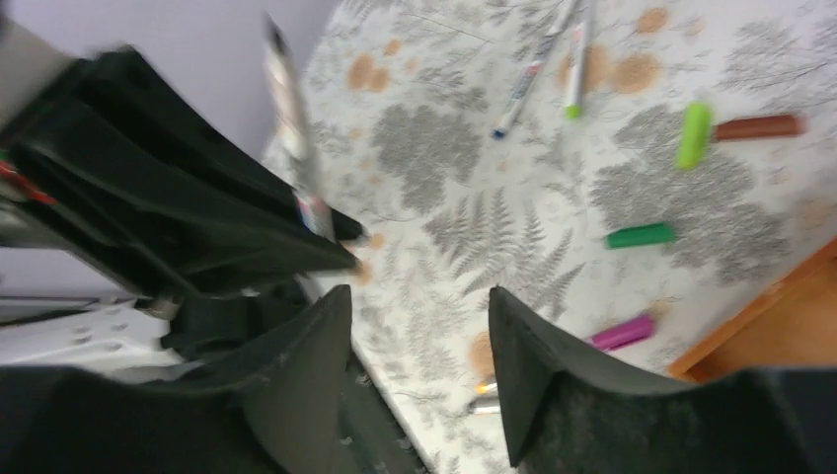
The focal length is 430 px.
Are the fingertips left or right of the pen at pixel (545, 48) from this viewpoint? left
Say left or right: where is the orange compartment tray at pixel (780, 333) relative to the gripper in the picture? right
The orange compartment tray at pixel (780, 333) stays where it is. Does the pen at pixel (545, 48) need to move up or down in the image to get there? down
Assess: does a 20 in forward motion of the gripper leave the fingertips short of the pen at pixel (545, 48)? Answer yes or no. no
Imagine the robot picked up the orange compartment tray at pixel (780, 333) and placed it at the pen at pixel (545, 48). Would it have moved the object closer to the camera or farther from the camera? farther
